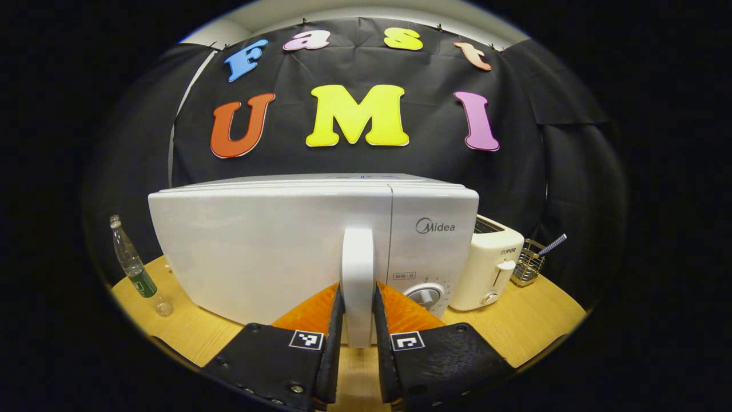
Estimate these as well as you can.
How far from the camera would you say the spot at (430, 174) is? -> approximately 21.6 inches
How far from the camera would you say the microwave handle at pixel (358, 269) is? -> approximately 4.1 inches
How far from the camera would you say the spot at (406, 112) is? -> approximately 20.8 inches
